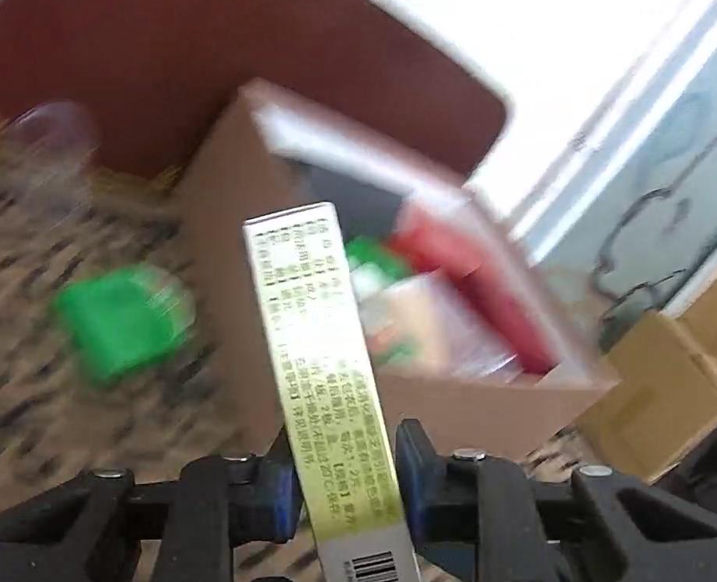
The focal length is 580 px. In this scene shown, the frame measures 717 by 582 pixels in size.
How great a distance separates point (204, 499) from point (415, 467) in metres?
0.044

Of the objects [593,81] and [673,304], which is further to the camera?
[673,304]

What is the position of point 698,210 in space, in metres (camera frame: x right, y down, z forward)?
(0.775, -0.184, 1.144)

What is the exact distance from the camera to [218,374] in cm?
36.0

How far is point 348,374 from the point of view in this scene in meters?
0.113

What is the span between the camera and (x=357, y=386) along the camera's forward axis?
11.2 centimetres

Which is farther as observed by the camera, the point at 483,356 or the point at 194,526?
the point at 483,356

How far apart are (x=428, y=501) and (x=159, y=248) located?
36.4 cm

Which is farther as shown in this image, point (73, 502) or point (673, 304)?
point (673, 304)

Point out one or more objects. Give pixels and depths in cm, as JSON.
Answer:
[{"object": "slim yellow medicine box", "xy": [334, 379], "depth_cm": 11.3}]

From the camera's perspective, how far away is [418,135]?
555 mm

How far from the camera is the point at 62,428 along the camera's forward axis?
0.868 feet

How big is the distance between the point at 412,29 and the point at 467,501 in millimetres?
456

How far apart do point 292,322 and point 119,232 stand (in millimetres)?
333

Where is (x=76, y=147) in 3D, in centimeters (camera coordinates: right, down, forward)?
(-20.9, -10.7, 38.3)

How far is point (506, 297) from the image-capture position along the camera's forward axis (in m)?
0.477

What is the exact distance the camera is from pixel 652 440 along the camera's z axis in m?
1.240

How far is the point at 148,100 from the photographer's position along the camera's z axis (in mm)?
402
